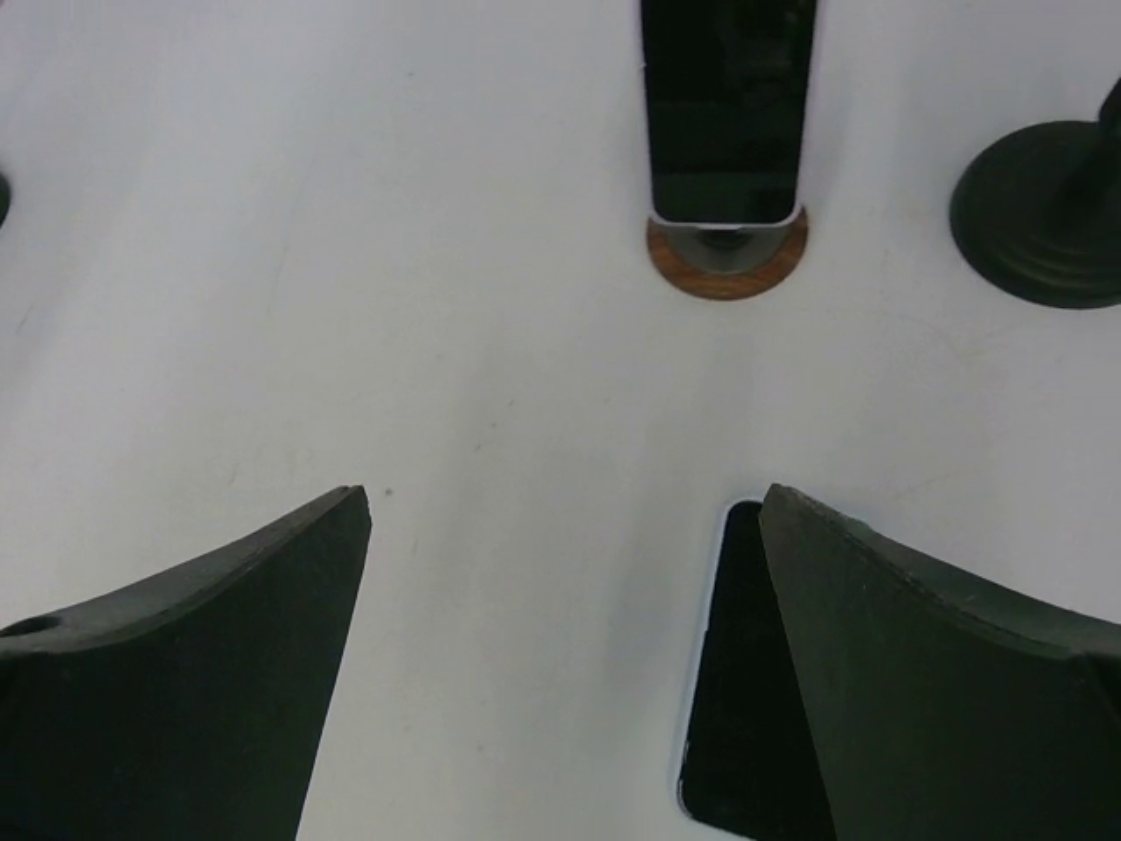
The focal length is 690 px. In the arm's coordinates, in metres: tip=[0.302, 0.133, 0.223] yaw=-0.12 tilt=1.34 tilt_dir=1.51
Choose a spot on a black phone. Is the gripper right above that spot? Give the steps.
Black phone: pixel (726, 60)
Going straight down, the gripper lands at: (659, 637)
Gap right in the picture: about 0.053 m
Gap up in the picture: about 0.208 m
Picture right, in the arm's axes = (cos(yaw), sin(yaw)) = (cos(-0.12), sin(-0.12)) = (0.993, -0.120)
Picture up, in the arm's axes = (-sin(yaw), cos(yaw)) = (0.120, 0.993)
Move = gap right * picture right + gap up * picture up = 0.053 * (0.993, -0.120) + 0.208 * (0.120, 0.993) = (0.078, 0.200) m
Goal = tip + move = (0.302, 0.133) + (0.078, 0.200) = (0.380, 0.333) m
Distance to move = sqrt(0.078^2 + 0.200^2) = 0.215 m
Lined up (within 0.02 m)? 0.215 >= 0.02, so no
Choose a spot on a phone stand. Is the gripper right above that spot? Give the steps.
Phone stand: pixel (710, 263)
Going straight down, the gripper lands at: (659, 637)
Gap right in the picture: about 0.042 m
Gap up in the picture: about 0.201 m
Picture right, in the arm's axes = (cos(yaw), sin(yaw)) = (cos(-0.12), sin(-0.12)) = (0.993, -0.120)
Picture up, in the arm's axes = (-sin(yaw), cos(yaw)) = (0.120, 0.993)
Move = gap right * picture right + gap up * picture up = 0.042 * (0.993, -0.120) + 0.201 * (0.120, 0.993) = (0.066, 0.195) m
Goal = tip + move = (0.302, 0.133) + (0.066, 0.195) = (0.368, 0.328) m
Distance to move = sqrt(0.066^2 + 0.195^2) = 0.206 m
Lined up (within 0.02 m)? 0.206 >= 0.02, so no
